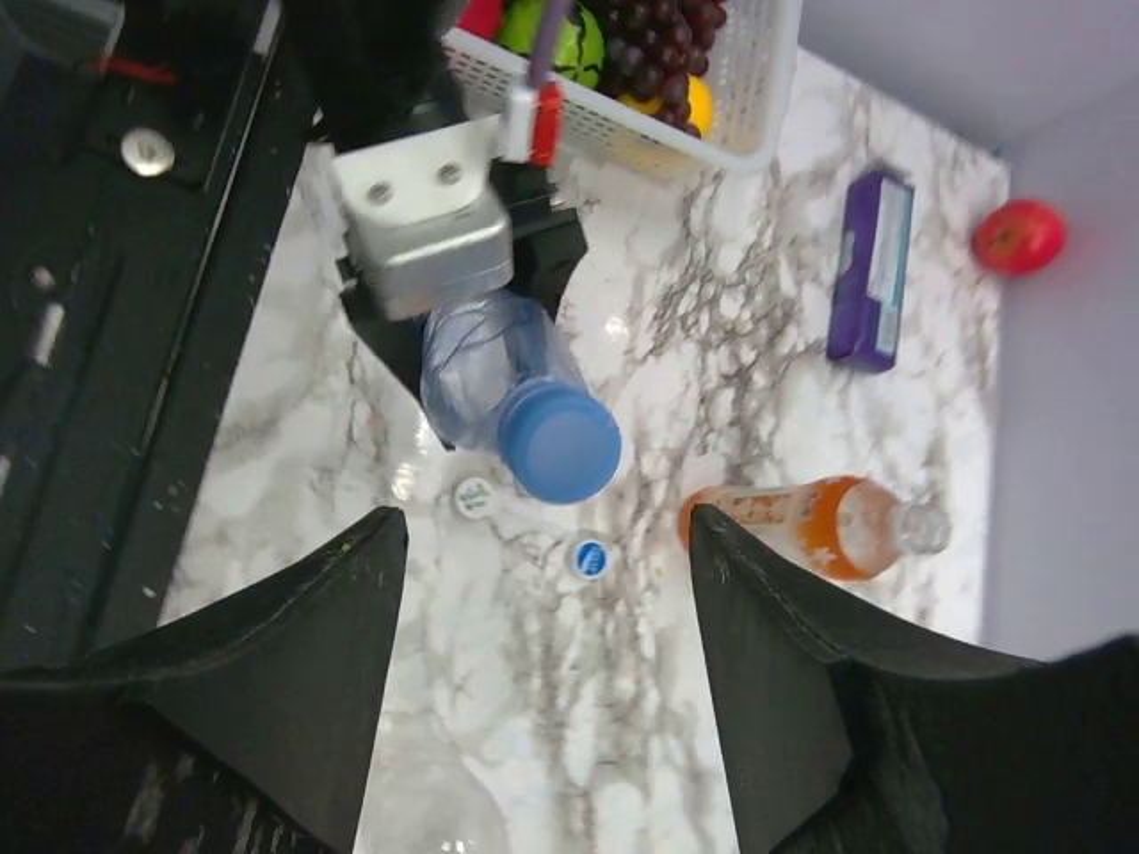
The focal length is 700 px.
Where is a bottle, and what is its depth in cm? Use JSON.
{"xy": [531, 383], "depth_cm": 20.5}
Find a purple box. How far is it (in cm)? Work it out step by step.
Location: (864, 333)
Opposite edges: (841, 264), (905, 273)
Size in the image = √((905 - 841)² + (273 - 264)²) = 65 px
Real size ≈ 5.7 cm
Distance = focal length · real size / size in the image = 700 · 5.7 / 65 = 61.4 cm
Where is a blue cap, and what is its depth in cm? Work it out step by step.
Location: (559, 440)
Opposite edges: (499, 443), (620, 443)
Size in the image = 620 - 499 = 121 px
Real size ≈ 3.5 cm
Distance = focal length · real size / size in the image = 700 · 3.5 / 121 = 20.2 cm
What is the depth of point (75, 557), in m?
0.40
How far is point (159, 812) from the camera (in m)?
0.06
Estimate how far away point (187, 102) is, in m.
0.45
